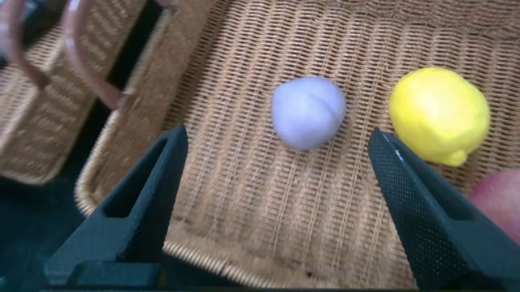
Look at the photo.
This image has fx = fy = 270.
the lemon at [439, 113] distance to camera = 19.5 cm
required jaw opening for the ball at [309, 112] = 6.4 cm
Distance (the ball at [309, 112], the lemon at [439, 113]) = 9.6 cm
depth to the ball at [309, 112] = 22.0 cm
